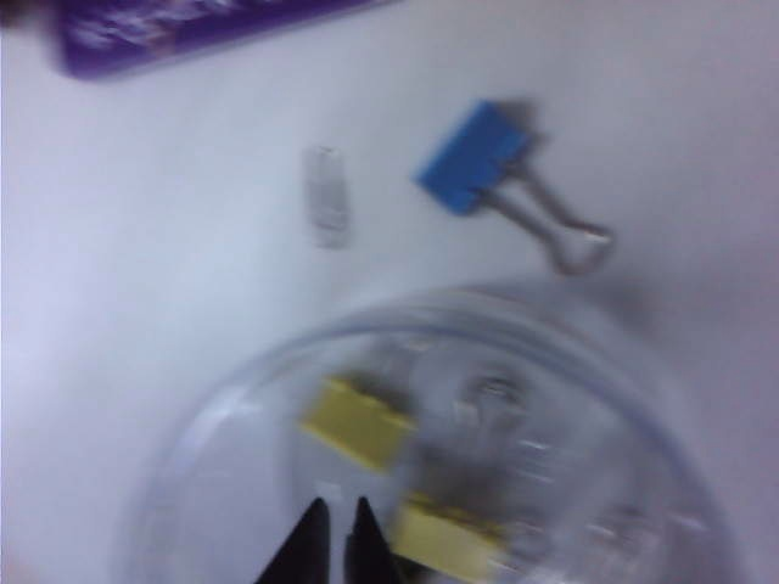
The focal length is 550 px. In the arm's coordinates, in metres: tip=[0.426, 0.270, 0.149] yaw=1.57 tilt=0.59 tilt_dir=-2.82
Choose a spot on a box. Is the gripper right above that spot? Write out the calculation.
Box: at (426, 439)
Where the gripper would land: (405, 433)
Offset right in the image ≈ 0.005 m
Offset up in the image ≈ -0.002 m
Image right, in the arm's axes = (cos(yaw), sin(yaw)) = (cos(1.57), sin(1.57)) = (0.001, 1.000)
Image up, in the arm's axes = (-sin(yaw), cos(yaw)) = (-1.000, 0.001)
Move = offset right × image right + offset up × image up = 0.005 × (0.001, 1.000) + (-0.002) × (-1.000, 0.001) = (0.002, 0.005) m
Goal = tip + move = (0.426, 0.270) + (0.002, 0.005) = (0.428, 0.275) m
Distance to move = √(0.002² + 0.005²) = 0.005 m
Lined up (within 0.02 m)? 0.005 < 0.02, so yes
